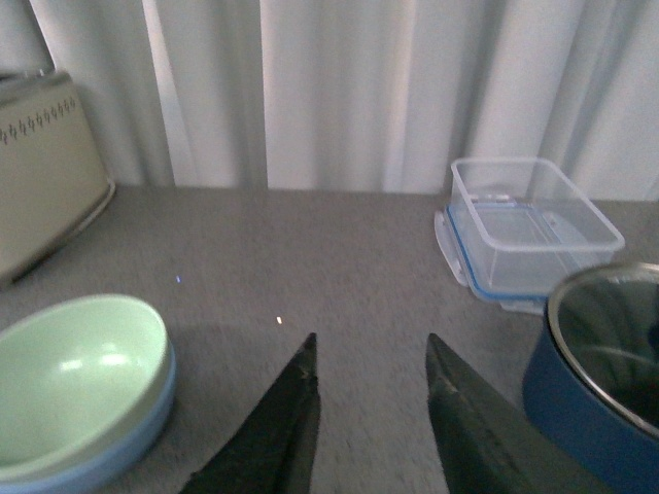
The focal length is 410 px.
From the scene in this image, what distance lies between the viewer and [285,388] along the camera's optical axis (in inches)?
3.12

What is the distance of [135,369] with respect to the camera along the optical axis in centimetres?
32.8

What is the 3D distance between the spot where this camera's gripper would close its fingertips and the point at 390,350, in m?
0.279

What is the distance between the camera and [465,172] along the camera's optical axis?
1.915 ft

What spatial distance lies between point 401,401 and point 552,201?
14.29 inches

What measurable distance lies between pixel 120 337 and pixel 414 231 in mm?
361

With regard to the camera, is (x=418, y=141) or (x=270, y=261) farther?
(x=418, y=141)

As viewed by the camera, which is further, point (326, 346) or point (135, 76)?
point (135, 76)

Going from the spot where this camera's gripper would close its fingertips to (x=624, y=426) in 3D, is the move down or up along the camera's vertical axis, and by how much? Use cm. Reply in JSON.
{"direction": "down", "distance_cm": 7.0}

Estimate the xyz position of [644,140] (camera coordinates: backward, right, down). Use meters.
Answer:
(-0.554, 0.429, -0.152)

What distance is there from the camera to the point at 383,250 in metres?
0.501

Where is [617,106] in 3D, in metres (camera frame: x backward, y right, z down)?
(-0.539, 0.381, -0.193)

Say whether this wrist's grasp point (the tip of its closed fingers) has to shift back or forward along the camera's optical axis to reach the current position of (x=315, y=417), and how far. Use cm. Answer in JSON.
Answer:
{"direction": "back", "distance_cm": 2.9}

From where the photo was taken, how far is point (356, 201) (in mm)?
608

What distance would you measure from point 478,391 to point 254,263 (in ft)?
1.371

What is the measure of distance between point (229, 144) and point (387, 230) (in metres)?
0.269

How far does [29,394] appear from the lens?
0.970 ft

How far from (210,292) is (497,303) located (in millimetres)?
299

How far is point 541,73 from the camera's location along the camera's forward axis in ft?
1.667

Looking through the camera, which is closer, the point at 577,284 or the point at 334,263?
the point at 577,284

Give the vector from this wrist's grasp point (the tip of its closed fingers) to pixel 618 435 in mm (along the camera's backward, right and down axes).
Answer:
(-121, 150, 78)

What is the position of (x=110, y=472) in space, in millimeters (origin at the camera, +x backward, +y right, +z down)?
(-254, -137, 139)

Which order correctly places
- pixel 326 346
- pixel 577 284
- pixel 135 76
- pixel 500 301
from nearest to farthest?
pixel 577 284
pixel 326 346
pixel 500 301
pixel 135 76

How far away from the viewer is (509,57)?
508mm

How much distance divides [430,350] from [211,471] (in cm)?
5.1

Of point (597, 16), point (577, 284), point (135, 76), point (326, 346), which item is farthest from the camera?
point (135, 76)

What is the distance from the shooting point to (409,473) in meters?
0.274
